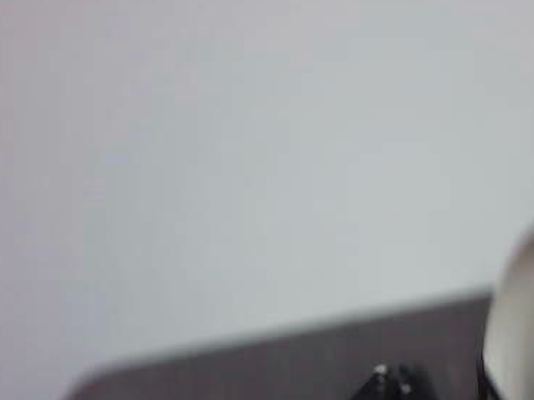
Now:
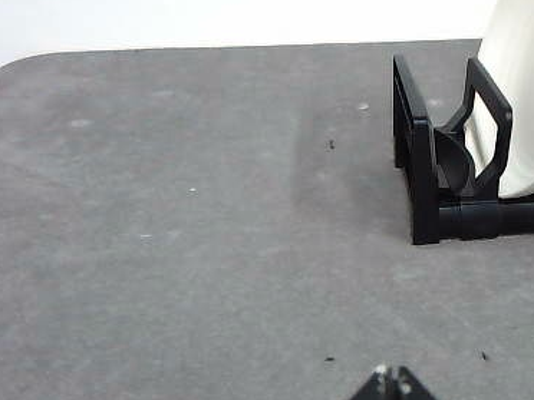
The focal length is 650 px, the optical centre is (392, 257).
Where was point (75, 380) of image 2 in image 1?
out of view
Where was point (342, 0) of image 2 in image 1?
[358, 283]
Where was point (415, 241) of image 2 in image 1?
out of view
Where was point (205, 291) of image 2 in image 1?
out of view
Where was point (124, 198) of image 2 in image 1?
out of view
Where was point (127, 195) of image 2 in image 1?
out of view
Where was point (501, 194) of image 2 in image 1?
out of view
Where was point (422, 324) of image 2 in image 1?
out of view
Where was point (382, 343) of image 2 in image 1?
out of view
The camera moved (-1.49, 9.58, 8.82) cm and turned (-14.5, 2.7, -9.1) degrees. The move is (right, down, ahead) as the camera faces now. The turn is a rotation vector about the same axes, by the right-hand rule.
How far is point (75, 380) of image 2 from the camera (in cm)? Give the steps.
Same point in image 1: out of view, so can't triangulate
Depth: about 29.2 cm
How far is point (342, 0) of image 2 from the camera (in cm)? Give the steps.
Same point in image 1: (358, 283)
Lens distortion: small
With the camera's turn undone = (358, 283) rotated by (14.5, -2.7, 9.1) degrees = (336, 108)
Parallax in y = 108 - 0 = 108 px
Pixels from centre = 108 - 257 = -149 px
Depth = (focal length * move down - pixels from centre * move ahead) / parallax = (650 * 9.58 - (-149) * 8.82) / 108 = (6227 - (-1314.18)) / 108 = 7541.18 / 108 = 69.8 cm
